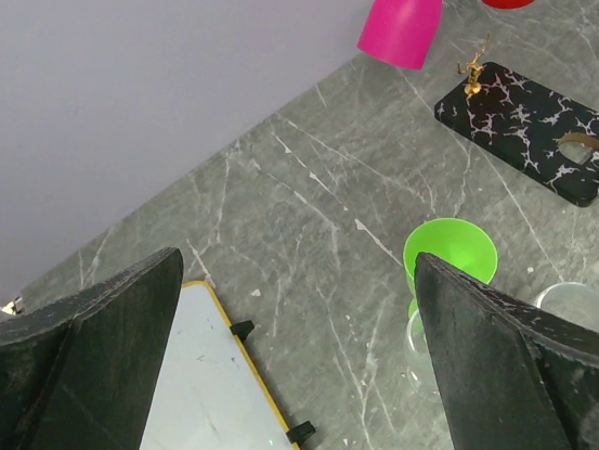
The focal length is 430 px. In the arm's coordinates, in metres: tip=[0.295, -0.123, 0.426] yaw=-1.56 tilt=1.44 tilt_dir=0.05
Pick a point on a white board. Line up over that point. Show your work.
White board: pixel (213, 414)
Going straight down, the gripper lands at: (384, 409)
Error right in the image: about -0.185 m
Error up in the image: about -0.011 m
Image right, in the arm's axes = (cos(yaw), sin(yaw)) = (cos(-1.56), sin(-1.56)) = (0.011, -1.000)
Image up, in the arm's axes = (-sin(yaw), cos(yaw)) = (1.000, 0.011)
Move = error right * image right + error up * image up = -0.185 * (0.011, -1.000) + (-0.011) * (1.000, 0.011) = (-0.013, 0.185) m
Target = tip + move = (0.295, -0.123) + (-0.013, 0.185) = (0.282, 0.062) m
Length of the move = sqrt((-0.013)^2 + 0.185^2) = 0.185 m
Lined up already (within 0.02 m)? 0.185 >= 0.02, so no
